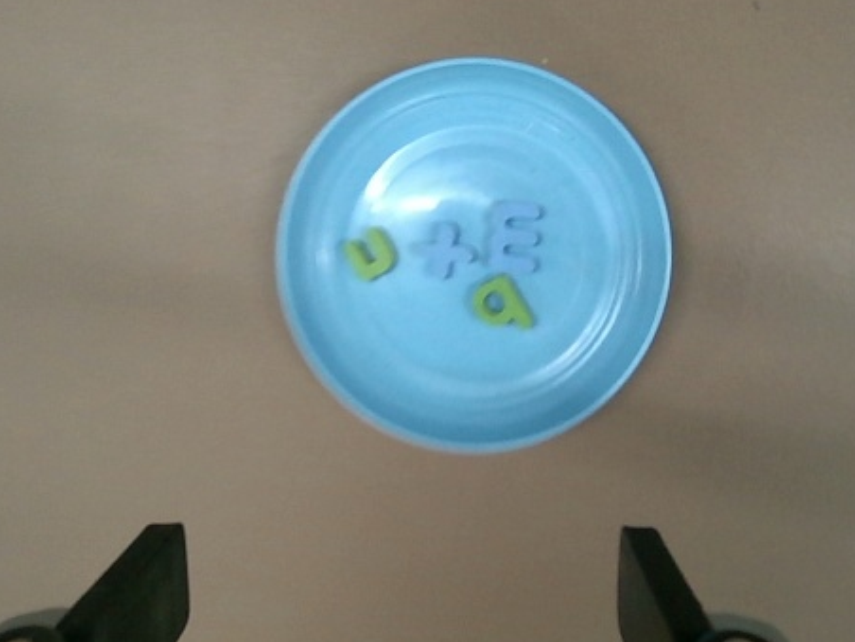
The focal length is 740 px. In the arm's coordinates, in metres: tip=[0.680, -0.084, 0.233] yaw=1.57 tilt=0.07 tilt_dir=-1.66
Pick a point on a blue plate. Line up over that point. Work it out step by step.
Blue plate: pixel (473, 258)
Going straight down, the gripper lands at: (462, 370)
Offset right in the picture ≈ 0.007 m
Offset up in the picture ≈ 0.060 m
Picture right, in the arm's axes = (cos(yaw), sin(yaw)) = (cos(1.57), sin(1.57)) = (0.001, 1.000)
Picture up, in the arm's axes = (-sin(yaw), cos(yaw)) = (-1.000, 0.001)
Move = offset right × picture right + offset up × picture up = 0.007 × (0.001, 1.000) + 0.060 × (-1.000, 0.001) = (-0.060, 0.007) m
Goal = tip + move = (0.680, -0.084) + (-0.060, 0.007) = (0.620, -0.077) m
Distance to move = √((-0.060)² + 0.007²) = 0.060 m
Lined up already (within 0.02 m)? 0.060 ≥ 0.02, so no
